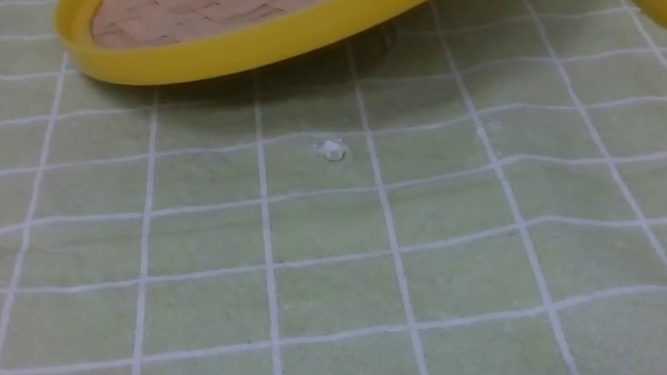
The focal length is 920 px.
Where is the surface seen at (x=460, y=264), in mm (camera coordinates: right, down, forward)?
(47, 28, 340)

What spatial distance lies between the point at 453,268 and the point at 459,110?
0.334ft

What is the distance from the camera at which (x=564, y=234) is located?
347 millimetres

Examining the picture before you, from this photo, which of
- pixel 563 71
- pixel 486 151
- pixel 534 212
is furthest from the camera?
pixel 563 71

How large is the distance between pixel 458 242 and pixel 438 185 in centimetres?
3.5

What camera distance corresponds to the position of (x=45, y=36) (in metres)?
0.501

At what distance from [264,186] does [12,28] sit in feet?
0.690

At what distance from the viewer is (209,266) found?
1.146ft

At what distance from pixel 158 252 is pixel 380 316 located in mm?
93

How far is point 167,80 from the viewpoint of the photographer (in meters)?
0.392

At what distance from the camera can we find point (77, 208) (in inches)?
15.01

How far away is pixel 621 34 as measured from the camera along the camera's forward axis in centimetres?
46.0

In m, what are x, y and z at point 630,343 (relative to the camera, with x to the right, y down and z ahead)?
(0.099, 0.052, 0.304)

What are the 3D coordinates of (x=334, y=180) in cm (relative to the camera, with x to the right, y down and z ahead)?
(0.0, -0.3, 38.4)

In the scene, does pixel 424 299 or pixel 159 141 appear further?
pixel 159 141

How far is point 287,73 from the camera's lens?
1.485 feet

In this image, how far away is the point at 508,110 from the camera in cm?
41.4

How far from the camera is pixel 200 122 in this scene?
1.395 feet

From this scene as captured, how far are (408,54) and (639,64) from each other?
0.109 m

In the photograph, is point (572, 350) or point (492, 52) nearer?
point (572, 350)

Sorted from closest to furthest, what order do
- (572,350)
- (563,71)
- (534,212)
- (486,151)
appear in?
(572,350), (534,212), (486,151), (563,71)

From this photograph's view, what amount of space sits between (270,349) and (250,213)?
74 mm

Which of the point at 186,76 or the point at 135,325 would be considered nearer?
the point at 135,325
